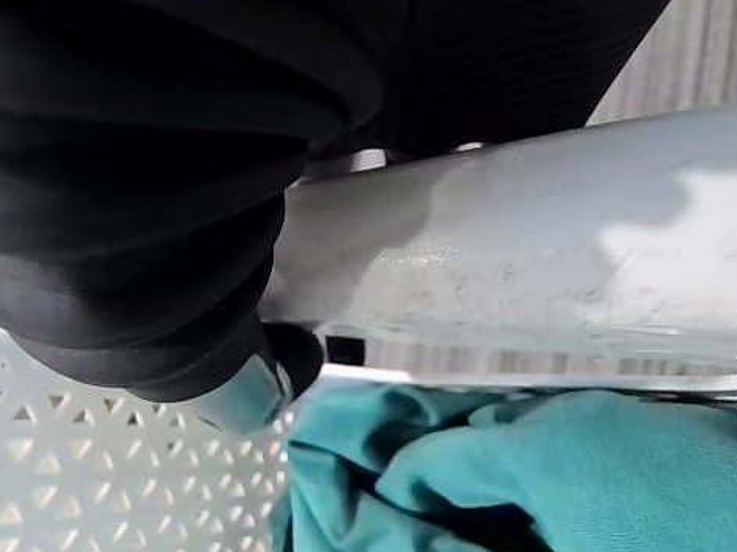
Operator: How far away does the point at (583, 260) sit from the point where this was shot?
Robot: I'd estimate 0.064 metres.
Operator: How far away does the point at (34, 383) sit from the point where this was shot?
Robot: I'd estimate 0.118 metres.
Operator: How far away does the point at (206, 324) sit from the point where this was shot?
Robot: I'd estimate 0.066 metres.
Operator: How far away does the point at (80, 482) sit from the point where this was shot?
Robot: I'd estimate 0.128 metres.
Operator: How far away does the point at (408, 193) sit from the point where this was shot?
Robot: I'd estimate 0.075 metres.
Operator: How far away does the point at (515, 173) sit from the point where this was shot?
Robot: I'd estimate 0.068 metres.
